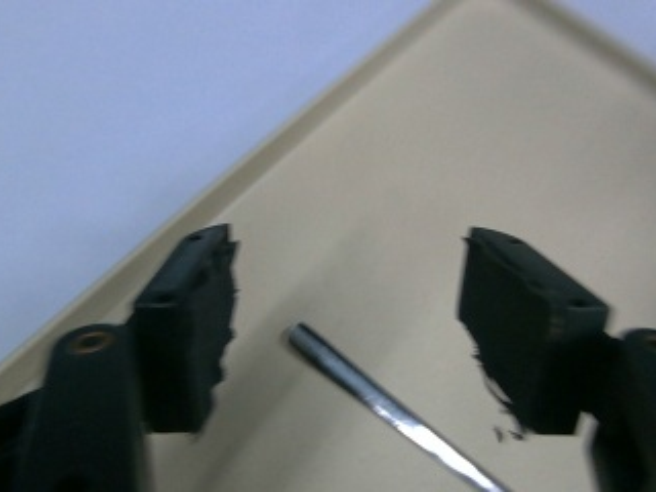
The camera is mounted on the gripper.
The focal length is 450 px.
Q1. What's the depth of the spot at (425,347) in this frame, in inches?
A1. Roughly 6.9 inches.

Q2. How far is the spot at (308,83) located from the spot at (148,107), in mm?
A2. The distance is about 78 millimeters.

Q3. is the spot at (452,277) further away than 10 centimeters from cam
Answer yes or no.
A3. yes

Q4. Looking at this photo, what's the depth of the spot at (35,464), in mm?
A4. Estimated at 47 millimeters.

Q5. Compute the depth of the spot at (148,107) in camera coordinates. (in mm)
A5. Somewhere near 199 millimeters.

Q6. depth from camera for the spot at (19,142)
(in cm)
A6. The camera is 18.0 centimeters from the spot at (19,142).

